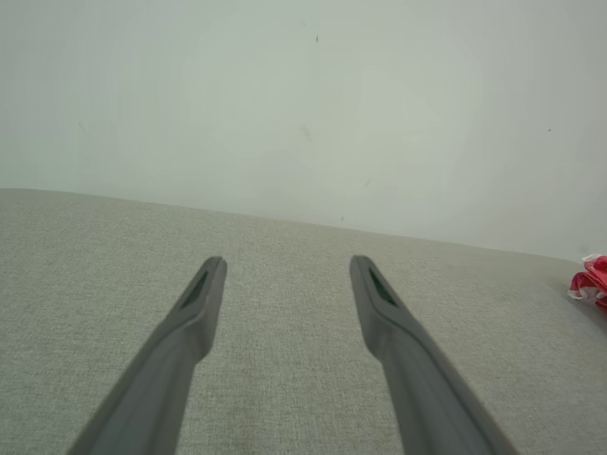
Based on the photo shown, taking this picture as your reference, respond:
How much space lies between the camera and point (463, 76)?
0.56m

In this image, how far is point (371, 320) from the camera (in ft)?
0.27

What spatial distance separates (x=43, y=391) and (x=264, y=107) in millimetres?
486

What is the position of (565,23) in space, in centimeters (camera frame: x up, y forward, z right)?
(35.3, 53.3, 45.3)

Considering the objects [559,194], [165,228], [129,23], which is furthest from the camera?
[559,194]

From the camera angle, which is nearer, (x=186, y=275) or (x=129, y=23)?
(x=186, y=275)

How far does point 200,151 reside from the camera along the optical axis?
1.810ft

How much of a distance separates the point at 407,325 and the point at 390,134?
0.57 metres

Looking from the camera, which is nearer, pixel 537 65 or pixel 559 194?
pixel 537 65

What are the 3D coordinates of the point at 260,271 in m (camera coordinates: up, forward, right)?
(-0.040, 0.281, -0.040)

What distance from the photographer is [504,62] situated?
1.818ft

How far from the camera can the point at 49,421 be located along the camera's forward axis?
0.486ft

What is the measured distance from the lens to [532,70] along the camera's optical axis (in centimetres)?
56.8

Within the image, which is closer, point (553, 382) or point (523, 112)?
point (553, 382)

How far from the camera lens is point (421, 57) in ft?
1.74

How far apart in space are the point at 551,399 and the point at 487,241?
541 millimetres

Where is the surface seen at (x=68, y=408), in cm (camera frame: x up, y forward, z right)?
(-9.8, 15.5, -12.6)

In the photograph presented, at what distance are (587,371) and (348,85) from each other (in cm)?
48.1

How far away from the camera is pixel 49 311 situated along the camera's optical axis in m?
0.20

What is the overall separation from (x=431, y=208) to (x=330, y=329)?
0.52m

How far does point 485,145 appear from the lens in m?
0.62

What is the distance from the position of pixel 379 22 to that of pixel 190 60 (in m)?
0.31

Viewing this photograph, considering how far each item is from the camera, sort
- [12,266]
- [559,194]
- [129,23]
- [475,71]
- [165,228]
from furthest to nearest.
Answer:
1. [559,194]
2. [475,71]
3. [129,23]
4. [165,228]
5. [12,266]
